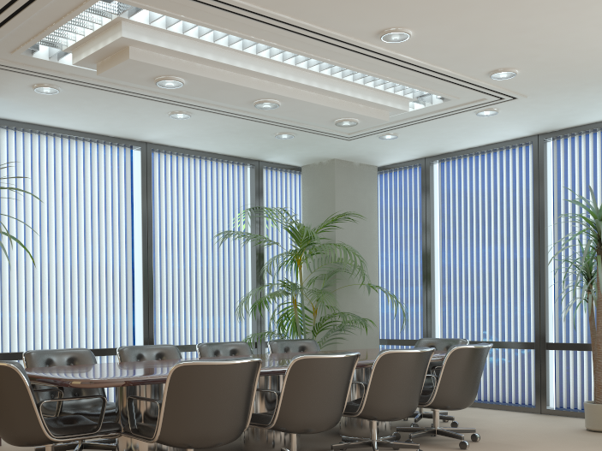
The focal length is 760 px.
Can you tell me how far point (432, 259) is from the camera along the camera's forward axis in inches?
370

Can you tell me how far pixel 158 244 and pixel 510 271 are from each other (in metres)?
4.03

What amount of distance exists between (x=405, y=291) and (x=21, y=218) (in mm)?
4837

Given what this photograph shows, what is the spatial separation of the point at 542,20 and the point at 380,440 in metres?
3.19

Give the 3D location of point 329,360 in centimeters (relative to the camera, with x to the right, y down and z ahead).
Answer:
(19, 89, 490)

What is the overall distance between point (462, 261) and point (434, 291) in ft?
1.70

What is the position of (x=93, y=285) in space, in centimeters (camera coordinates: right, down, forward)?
(-220, 63, 792)

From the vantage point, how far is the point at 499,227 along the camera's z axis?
882cm

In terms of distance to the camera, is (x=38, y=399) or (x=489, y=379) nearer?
(x=38, y=399)

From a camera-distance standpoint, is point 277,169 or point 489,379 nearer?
point 489,379

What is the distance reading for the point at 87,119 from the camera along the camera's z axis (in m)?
7.46

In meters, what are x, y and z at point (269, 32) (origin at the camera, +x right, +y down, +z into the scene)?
(-0.22, -1.30, 5.33)

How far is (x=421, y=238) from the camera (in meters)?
9.70

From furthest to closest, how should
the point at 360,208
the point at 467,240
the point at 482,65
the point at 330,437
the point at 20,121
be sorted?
1. the point at 360,208
2. the point at 467,240
3. the point at 20,121
4. the point at 330,437
5. the point at 482,65

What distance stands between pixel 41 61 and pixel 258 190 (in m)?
4.06

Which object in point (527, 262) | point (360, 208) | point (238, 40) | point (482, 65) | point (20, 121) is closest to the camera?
point (238, 40)

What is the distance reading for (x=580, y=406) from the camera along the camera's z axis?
7.91 m

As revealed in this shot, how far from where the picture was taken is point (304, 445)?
6.26 meters

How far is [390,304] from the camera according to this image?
992cm

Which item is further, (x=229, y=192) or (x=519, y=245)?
(x=229, y=192)

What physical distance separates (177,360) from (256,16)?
107 inches

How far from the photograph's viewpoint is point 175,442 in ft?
14.3

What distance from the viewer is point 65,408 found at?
5532mm
